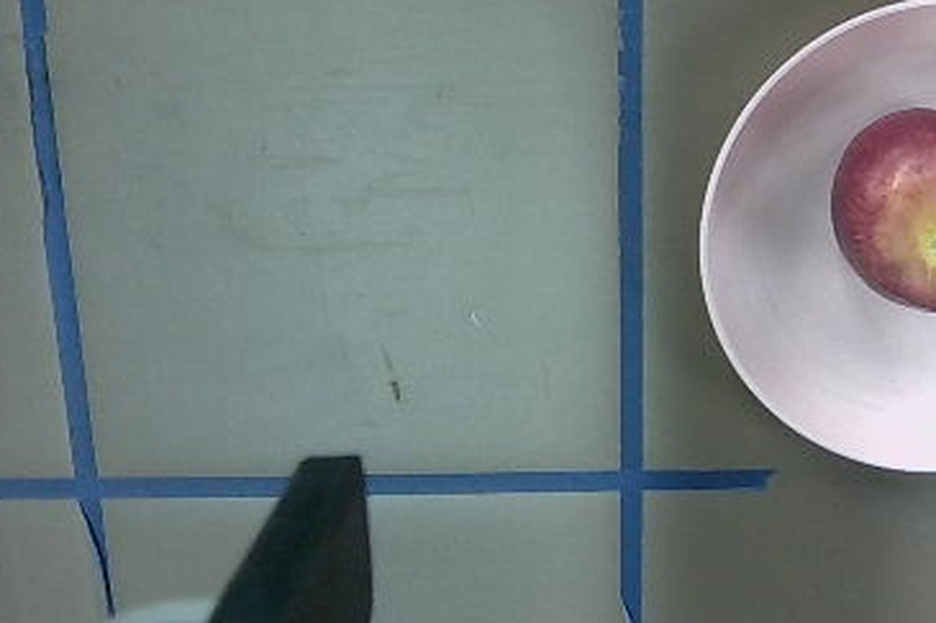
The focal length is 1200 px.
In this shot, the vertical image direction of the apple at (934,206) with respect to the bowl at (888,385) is up.
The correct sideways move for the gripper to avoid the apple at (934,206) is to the left.
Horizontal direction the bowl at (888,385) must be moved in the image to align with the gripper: left.
